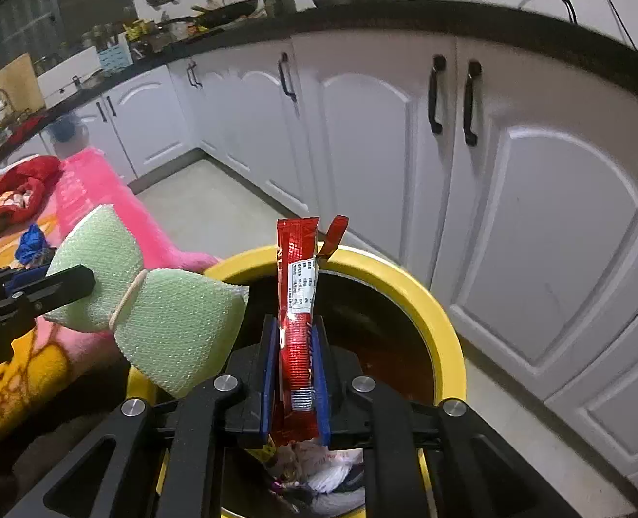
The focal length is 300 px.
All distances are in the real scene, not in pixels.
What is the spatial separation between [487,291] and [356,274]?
366mm

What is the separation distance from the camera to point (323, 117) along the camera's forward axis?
0.621 meters

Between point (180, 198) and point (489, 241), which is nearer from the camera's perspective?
point (489, 241)

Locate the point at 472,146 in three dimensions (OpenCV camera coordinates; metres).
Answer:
(0.230, -0.163, 0.378)

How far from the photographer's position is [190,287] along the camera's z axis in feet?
0.539

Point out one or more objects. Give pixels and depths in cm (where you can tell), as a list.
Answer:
- red cloth [17, 191]
- red snack wrapper [297, 303]: 12.0 cm

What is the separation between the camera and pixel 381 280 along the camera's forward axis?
0.875 feet

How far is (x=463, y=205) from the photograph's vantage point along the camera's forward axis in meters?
0.456

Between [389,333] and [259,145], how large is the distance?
2.871 ft

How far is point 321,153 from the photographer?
0.713 m

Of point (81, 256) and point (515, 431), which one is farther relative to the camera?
point (515, 431)

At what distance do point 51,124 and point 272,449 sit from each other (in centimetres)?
176.0

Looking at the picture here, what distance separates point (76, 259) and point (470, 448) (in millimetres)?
202

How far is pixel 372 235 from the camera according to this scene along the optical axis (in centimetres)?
73.4

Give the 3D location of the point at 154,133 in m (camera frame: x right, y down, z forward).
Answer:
(-0.949, -0.739, 1.439)

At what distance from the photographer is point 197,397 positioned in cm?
6.9

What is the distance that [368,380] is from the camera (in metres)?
0.082
